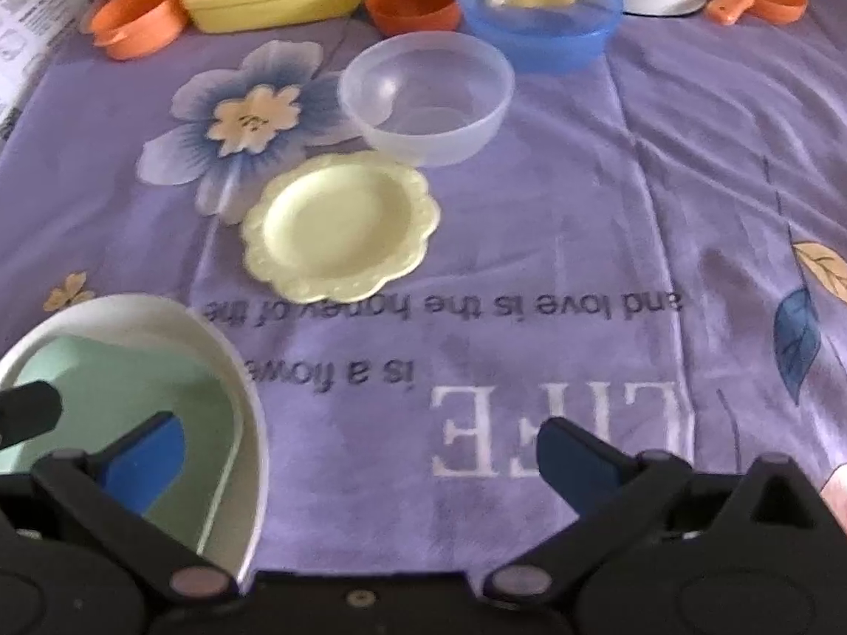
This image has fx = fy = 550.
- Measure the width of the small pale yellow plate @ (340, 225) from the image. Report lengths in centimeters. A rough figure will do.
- 10 centimeters, roughly.
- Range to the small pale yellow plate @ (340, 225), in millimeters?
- Around 283 millimeters.
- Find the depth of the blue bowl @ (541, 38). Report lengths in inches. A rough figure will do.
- That's 11 inches.
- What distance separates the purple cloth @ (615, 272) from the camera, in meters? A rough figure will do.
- Around 0.24 meters.
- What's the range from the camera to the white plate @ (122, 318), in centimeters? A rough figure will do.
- Around 26 centimeters.
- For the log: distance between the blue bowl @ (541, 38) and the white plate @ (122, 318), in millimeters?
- About 271 millimeters.
